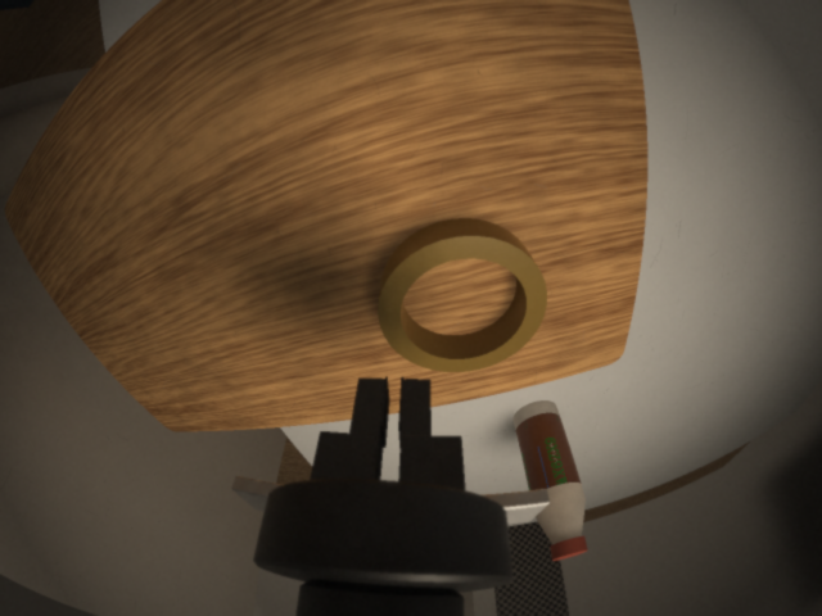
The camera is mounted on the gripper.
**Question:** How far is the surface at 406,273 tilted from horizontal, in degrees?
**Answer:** 0°.

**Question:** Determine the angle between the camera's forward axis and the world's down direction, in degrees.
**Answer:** 38°.

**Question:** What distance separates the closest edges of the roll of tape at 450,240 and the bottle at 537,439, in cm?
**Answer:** 10 cm.

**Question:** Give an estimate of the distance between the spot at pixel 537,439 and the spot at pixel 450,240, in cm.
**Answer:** 20 cm.

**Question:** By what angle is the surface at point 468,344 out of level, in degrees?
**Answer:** 90°.

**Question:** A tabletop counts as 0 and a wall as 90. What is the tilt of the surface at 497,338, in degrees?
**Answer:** 89°.

